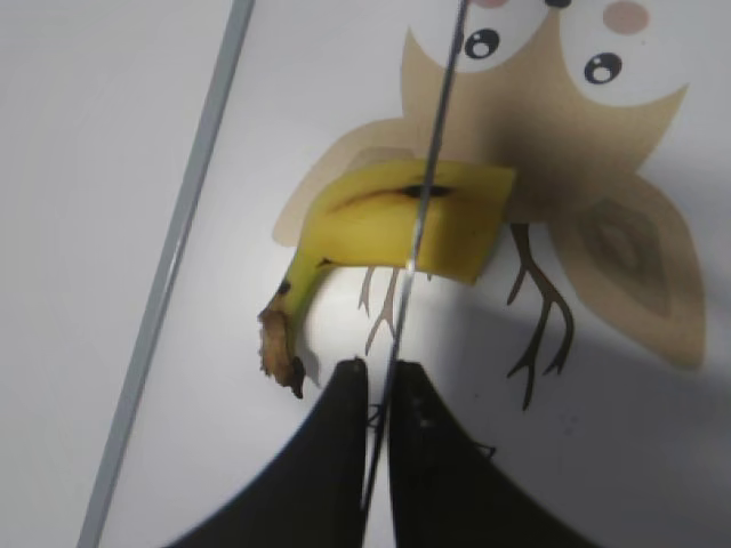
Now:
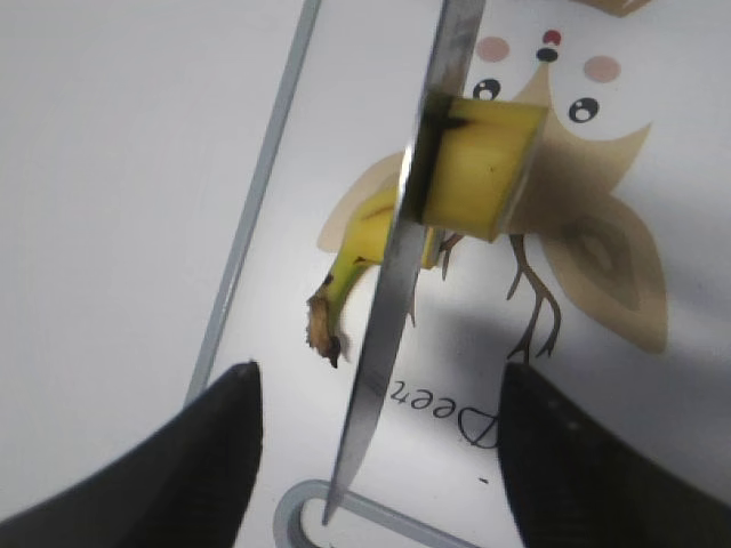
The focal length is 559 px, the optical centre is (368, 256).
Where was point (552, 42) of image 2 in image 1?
out of view
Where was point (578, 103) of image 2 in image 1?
[596, 59]
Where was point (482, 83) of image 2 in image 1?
[477, 35]
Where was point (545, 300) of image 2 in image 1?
[554, 305]
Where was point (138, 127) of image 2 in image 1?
[51, 90]
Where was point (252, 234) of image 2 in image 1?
[193, 224]
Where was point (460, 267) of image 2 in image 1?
hidden
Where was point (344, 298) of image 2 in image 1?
[306, 308]
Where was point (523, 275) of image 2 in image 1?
[527, 274]
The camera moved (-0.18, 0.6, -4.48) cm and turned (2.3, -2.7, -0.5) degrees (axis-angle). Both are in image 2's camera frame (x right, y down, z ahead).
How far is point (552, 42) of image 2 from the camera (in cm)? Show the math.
Same point in image 1: out of view, so can't triangulate
Depth ≈ 22.6 cm
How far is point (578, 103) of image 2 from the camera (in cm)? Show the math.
Same point in image 1: (596, 59)
Lens distortion: small
Without the rotation = (596, 59) rotated by (-2.3, 2.7, 0.5) degrees = (626, 82)
Disparity in x = 626 − 578 = 48 px
Pixels from centre = 626 − 368 = 258 px
Depth = (focal length × move right − pixels from centre × move ahead) ÷ disparity = (559 × (-0.18) − 258 × (-4.48)) ÷ 48 = (-100.62 − (-1155.84)) ÷ 48 = 1055.22 ÷ 48 = 22.0 cm
